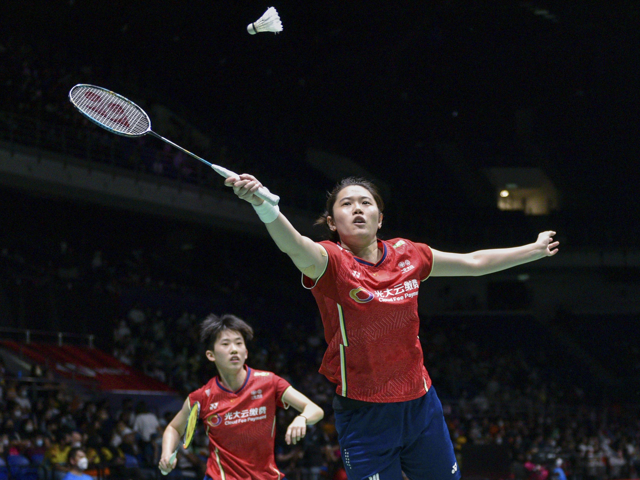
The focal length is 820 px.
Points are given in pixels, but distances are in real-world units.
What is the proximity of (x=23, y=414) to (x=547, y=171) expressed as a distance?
69.2 feet

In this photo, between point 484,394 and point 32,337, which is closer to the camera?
point 32,337

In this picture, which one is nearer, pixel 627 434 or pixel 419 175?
pixel 627 434

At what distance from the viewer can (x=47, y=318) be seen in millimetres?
19618

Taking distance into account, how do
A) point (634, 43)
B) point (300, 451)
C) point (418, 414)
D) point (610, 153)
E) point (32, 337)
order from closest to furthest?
point (418, 414) → point (300, 451) → point (32, 337) → point (634, 43) → point (610, 153)

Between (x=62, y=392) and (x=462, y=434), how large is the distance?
8889mm

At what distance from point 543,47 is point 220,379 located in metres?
19.8

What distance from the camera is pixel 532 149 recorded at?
28.6 m

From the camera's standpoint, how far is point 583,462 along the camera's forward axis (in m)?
16.5

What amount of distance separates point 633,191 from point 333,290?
26.6m

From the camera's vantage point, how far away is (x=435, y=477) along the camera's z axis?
3785 mm

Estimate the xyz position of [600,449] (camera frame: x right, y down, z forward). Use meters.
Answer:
(6.57, 4.92, 19.29)

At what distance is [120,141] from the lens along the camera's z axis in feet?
72.0

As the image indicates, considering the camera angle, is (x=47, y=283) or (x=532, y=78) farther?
(x=532, y=78)

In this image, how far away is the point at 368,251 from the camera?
3.94 m

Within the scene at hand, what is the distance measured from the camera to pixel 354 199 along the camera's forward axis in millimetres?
3874

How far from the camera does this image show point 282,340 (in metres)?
24.5

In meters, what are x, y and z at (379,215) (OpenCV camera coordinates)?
(0.29, -0.12, 4.00)

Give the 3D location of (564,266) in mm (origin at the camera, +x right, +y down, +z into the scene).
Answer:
(8429, 913, 28389)

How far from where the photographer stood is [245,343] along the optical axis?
6.35 metres

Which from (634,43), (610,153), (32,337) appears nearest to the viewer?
(32,337)

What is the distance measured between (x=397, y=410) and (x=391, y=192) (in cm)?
2529

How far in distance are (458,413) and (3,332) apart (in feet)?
36.2
